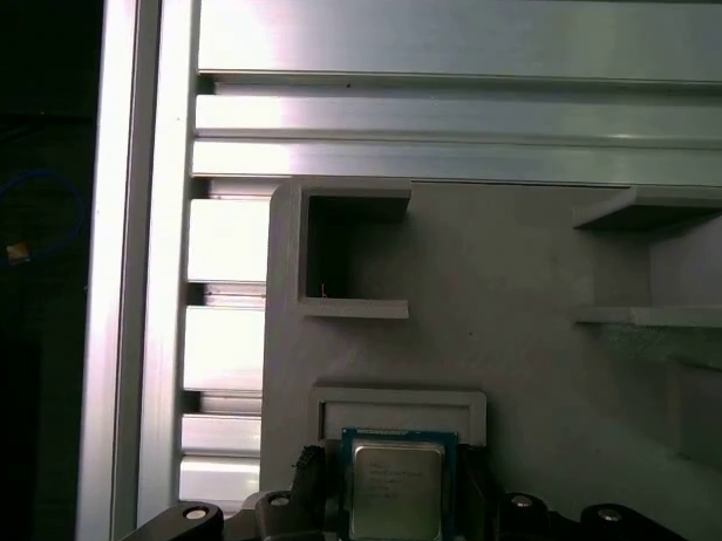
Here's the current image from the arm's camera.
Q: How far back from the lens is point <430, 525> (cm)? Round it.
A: About 14 cm.
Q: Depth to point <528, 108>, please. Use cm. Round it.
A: The camera is 18 cm from point <528, 108>.
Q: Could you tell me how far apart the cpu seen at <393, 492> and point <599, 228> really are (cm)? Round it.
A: I get 11 cm.
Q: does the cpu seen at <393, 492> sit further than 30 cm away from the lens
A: No
